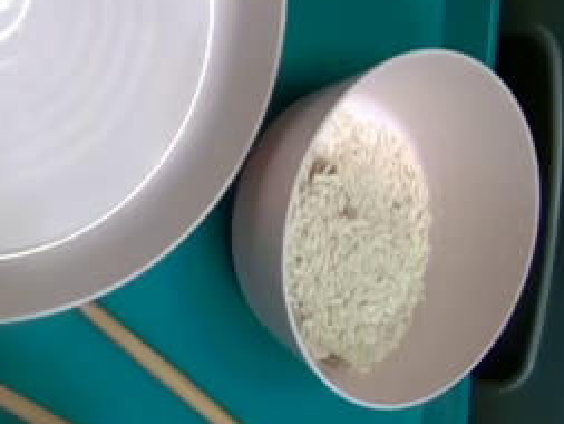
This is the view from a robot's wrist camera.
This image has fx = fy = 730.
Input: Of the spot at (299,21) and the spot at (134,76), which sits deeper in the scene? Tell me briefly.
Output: The spot at (299,21) is deeper.
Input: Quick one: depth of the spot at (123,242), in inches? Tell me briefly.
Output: 8.6 in, roughly.
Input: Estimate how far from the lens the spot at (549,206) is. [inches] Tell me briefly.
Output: 12.4 in from the camera.
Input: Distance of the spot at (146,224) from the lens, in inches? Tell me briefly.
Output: The depth is 8.7 in.
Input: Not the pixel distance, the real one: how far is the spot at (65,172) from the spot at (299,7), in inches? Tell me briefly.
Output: That's roughly 4.3 in.
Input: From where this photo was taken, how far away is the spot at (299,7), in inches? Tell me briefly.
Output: About 10.6 in from the camera.
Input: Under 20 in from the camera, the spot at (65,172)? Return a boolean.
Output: True
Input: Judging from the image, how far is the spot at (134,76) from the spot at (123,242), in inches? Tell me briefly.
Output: The distance is about 2.0 in.
